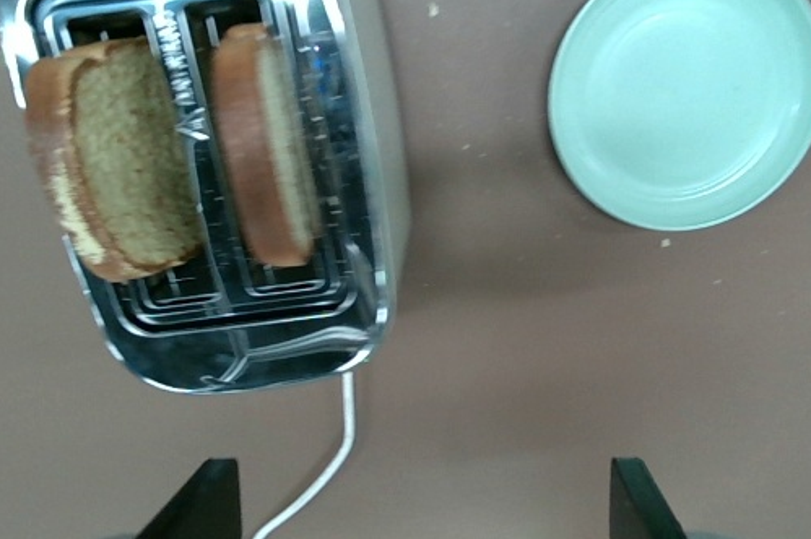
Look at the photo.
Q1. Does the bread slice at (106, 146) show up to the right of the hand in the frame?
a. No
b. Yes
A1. a

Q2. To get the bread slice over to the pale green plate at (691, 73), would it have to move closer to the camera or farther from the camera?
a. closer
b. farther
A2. b

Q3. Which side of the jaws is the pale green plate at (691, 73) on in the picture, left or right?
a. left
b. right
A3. b

